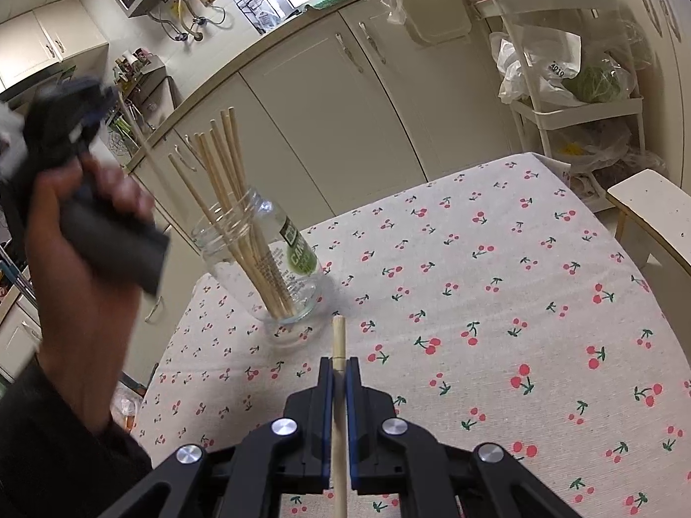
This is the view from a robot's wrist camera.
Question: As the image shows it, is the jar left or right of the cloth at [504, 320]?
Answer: left

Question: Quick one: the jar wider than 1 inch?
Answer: Yes

